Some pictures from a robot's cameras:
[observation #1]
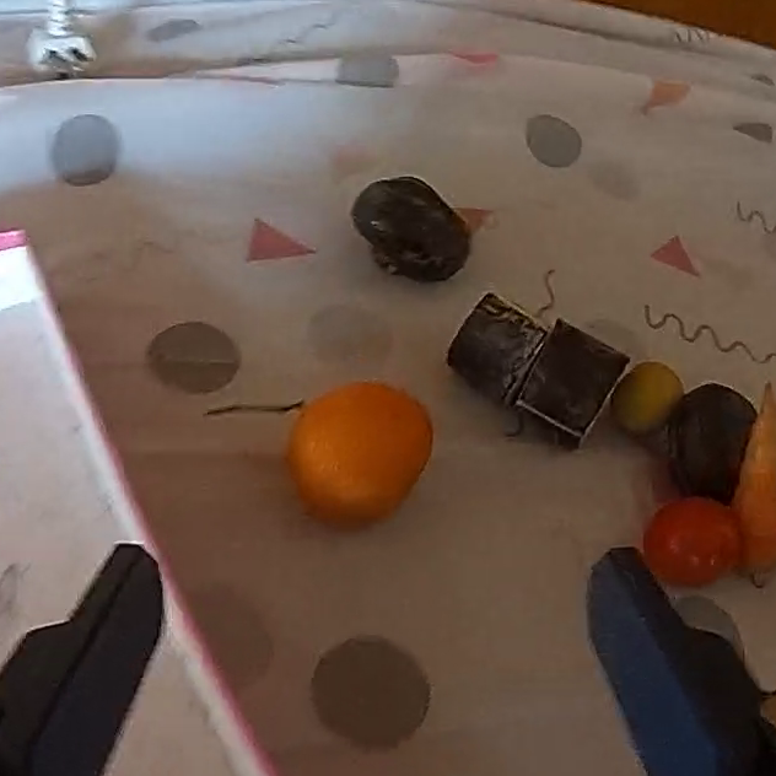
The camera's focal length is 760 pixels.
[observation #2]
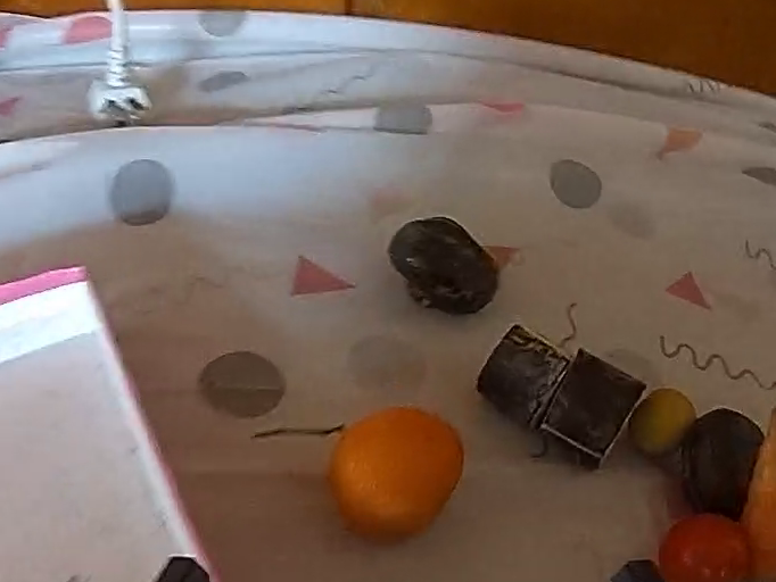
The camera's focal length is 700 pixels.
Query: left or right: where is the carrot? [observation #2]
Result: Right.
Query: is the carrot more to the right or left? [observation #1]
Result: Right.
